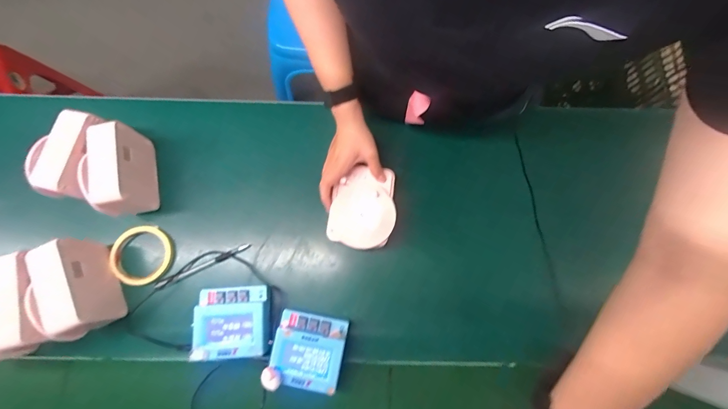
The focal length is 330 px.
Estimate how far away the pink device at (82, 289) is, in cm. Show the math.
Edges: (52, 240), (83, 335)
Actual span ≈ 14.6 cm
Apparent span = √((83 − 52)² + (335 − 240)²) = 100 px
Distance from the camera = focal length × actual span ÷ apparent span = 330 × 14.6 ÷ 100 = 48.2 cm
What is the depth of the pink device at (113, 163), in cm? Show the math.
Edges: (117, 120), (117, 216)
Actual span ≈ 15.3 cm
Apparent span = 216 − 120 = 96 px
Distance from the camera = focal length × actual span ÷ apparent span = 330 × 15.3 ÷ 96 = 52.6 cm
